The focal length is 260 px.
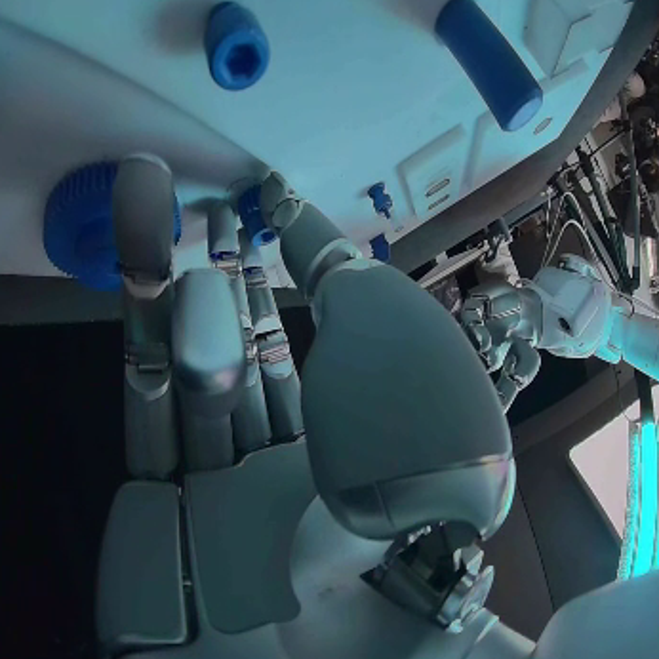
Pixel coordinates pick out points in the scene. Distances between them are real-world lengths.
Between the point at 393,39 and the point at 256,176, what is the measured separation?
7.6cm

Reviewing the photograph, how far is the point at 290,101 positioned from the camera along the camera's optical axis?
0.070m

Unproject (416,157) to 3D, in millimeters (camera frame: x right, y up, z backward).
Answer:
(59, 90, -149)

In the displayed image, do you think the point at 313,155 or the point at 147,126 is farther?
the point at 313,155

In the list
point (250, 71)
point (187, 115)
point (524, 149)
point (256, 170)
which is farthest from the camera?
point (524, 149)

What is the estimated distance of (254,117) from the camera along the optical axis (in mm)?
70

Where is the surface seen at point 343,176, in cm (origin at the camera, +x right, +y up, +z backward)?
(0.9, 7.1, -13.7)

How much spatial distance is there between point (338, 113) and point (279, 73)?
34mm

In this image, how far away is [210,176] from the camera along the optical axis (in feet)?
0.304

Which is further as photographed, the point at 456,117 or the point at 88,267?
the point at 456,117

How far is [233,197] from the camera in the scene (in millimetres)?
112

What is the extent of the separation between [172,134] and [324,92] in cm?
5.4

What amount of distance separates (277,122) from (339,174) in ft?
0.201

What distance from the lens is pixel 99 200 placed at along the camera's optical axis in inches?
2.34

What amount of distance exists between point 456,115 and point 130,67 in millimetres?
163

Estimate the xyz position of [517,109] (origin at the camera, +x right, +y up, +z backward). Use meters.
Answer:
(0.052, 0.045, -0.048)

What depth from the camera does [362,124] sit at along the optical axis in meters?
0.097

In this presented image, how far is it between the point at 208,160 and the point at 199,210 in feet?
0.094

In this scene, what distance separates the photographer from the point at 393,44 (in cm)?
6.0

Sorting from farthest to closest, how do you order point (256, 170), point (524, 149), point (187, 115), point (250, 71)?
point (524, 149) → point (256, 170) → point (187, 115) → point (250, 71)

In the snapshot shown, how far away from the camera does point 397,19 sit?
5.2 centimetres

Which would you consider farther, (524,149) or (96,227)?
(524,149)

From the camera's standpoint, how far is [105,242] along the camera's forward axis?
6.7 cm
